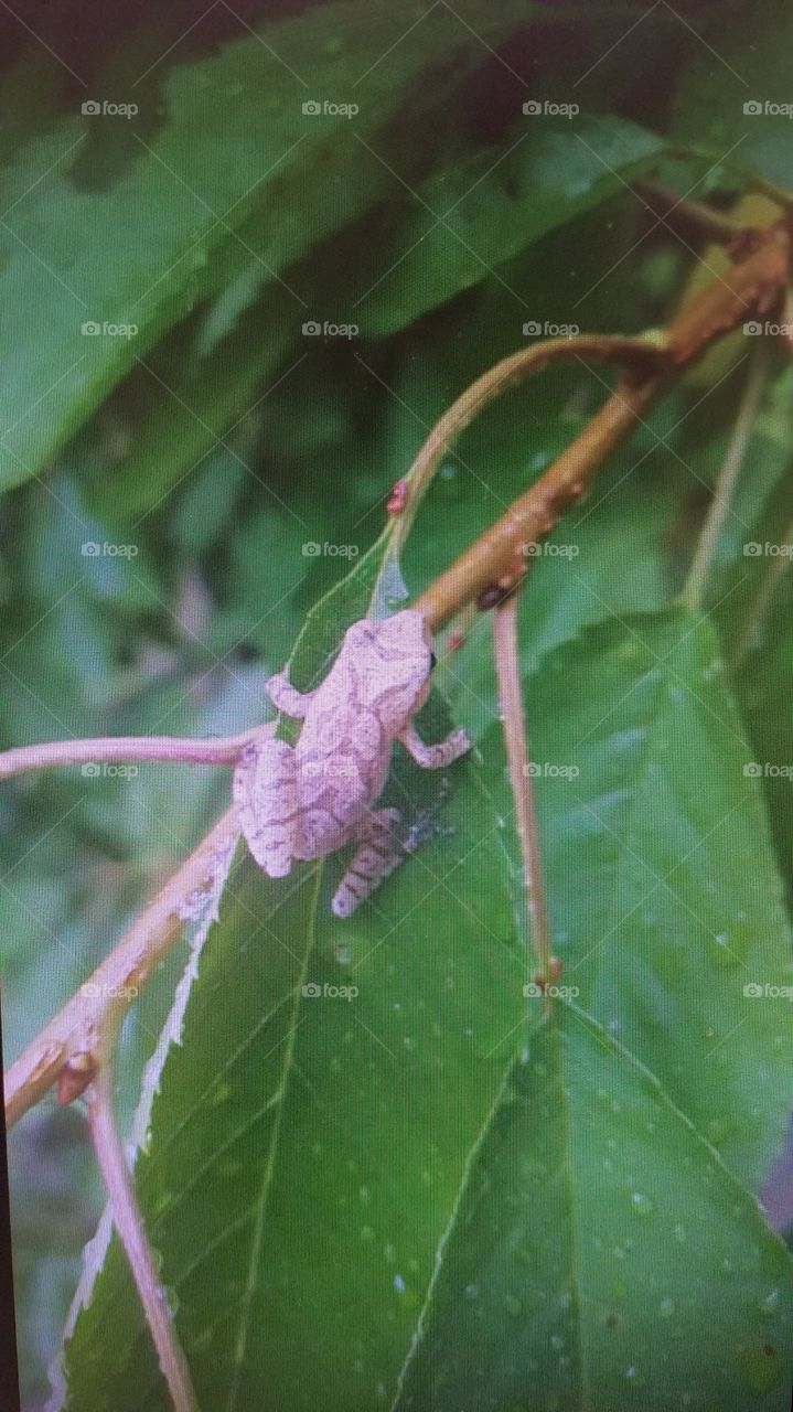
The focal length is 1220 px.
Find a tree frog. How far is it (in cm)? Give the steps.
Position in the image: (343, 759)
Endpoints: (278, 877), (410, 609)
Span in pixels = √((410 - 278)² + (877 - 609)²) = 299 px
Physical span ≈ 2.5 cm
Depth = focal length · physical span / span in pixels = 1220 · 2.5 / 299 = 10.2 cm
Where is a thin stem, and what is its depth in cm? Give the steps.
Position in the image: (606, 428)
Endpoints: (428, 620), (786, 233)
Span in pixels = √((786 - 428)² + (620 - 233)²) = 527 px
Physical span ≈ 4.4 cm
Depth = focal length · physical span / span in pixels = 1220 · 4.4 / 527 = 10.2 cm
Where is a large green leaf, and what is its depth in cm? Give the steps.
Position in the image: (318, 1109)
Endpoints: (218, 1405), (388, 551)
Span in pixels = √((388 - 218)² + (1405 - 551)²) = 871 px
Physical span ≈ 7.4 cm
Depth = focal length · physical span / span in pixels = 1220 · 7.4 / 871 = 10.4 cm
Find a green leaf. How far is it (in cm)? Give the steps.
Position in the image: (496, 211)
Endpoints: (353, 307), (632, 124)
Span in pixels = √((632 - 353)² + (307 - 124)²) = 334 px
Physical span ≈ 2.7 cm
Depth = focal length · physical span / span in pixels = 1220 · 2.7 / 334 = 9.9 cm
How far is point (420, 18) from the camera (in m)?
0.098
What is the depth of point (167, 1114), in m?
0.103
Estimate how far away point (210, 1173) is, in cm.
10.4
